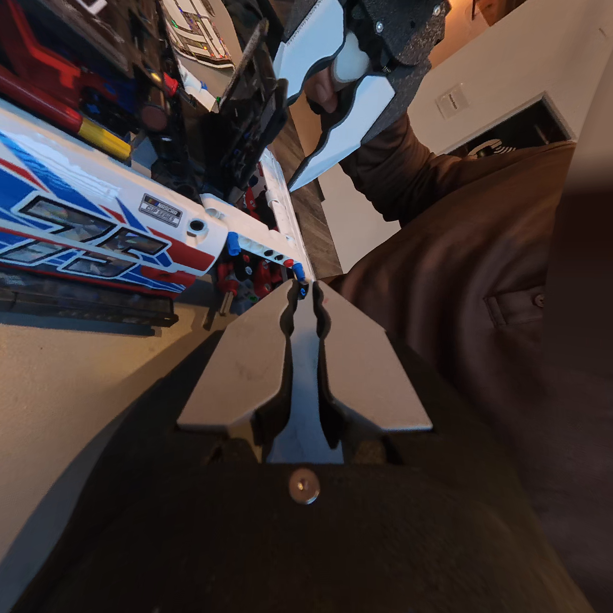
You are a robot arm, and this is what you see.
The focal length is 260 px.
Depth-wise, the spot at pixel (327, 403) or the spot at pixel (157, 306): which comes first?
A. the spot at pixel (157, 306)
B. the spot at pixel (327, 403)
B
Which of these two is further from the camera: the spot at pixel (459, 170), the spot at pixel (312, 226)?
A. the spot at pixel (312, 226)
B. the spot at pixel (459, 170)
A
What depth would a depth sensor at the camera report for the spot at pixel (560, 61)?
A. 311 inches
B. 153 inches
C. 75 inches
C
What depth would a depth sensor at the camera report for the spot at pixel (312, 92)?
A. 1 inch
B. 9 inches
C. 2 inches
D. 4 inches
B
